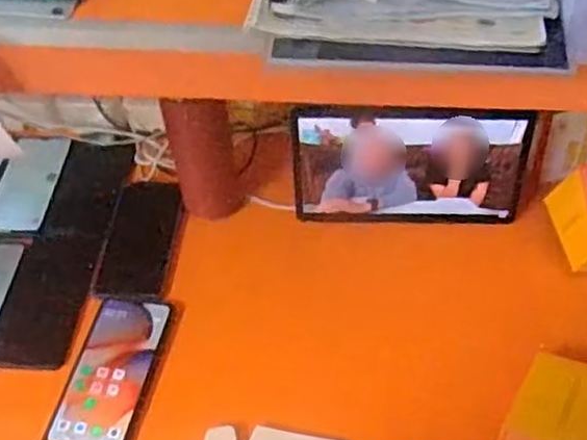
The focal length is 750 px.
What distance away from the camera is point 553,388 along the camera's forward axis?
0.65 m

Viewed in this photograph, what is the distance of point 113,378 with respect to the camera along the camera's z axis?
0.74 metres

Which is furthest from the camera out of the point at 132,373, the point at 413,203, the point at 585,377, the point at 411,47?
the point at 413,203

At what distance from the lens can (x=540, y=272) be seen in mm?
823

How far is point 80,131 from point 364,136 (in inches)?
14.94

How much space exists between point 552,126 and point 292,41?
0.41 m

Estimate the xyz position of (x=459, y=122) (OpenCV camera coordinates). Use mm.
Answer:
(166, -98, 739)

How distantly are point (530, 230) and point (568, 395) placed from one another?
251mm

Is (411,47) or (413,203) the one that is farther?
(413,203)

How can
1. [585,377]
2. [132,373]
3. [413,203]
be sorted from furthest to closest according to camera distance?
1. [413,203]
2. [132,373]
3. [585,377]

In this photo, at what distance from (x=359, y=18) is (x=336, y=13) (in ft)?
0.06

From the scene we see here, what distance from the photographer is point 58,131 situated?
947 millimetres

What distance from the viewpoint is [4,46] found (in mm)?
564

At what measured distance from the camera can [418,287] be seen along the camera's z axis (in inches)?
34.06

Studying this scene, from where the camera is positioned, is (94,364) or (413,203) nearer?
(94,364)

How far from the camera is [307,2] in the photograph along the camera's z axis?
1.753ft

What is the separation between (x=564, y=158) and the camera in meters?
0.84

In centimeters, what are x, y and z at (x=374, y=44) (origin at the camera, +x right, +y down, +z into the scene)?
(5.8, -12.6, 53.7)

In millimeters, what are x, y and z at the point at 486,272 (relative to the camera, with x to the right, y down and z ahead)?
(222, 60, 846)

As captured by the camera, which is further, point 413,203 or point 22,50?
point 413,203

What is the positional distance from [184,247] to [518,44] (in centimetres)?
45.4

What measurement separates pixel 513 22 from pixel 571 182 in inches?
10.78

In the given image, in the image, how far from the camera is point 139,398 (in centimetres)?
72.5
